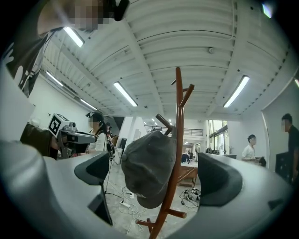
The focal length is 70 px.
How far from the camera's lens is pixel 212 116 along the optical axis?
8.030 ft

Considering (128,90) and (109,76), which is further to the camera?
(128,90)

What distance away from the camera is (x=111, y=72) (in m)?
1.718

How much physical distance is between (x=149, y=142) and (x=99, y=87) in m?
3.068

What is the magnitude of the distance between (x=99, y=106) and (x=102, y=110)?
0.393 meters

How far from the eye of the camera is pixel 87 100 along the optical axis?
3.498 meters

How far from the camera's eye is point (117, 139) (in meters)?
3.903

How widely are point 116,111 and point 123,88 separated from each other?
2889 millimetres

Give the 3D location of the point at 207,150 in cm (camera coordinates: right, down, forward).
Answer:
(461.2, 251.5, 442.6)

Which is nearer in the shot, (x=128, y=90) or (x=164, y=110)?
(x=128, y=90)

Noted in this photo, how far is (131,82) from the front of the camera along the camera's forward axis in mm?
2034

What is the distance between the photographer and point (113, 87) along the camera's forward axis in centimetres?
232.3

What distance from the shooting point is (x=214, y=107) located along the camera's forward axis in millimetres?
1885

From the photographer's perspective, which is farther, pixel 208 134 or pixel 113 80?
pixel 208 134

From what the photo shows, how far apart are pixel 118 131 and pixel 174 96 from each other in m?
4.587

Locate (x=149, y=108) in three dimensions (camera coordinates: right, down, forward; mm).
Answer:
(-46, -488, 3398)

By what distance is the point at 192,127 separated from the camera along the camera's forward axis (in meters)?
5.490
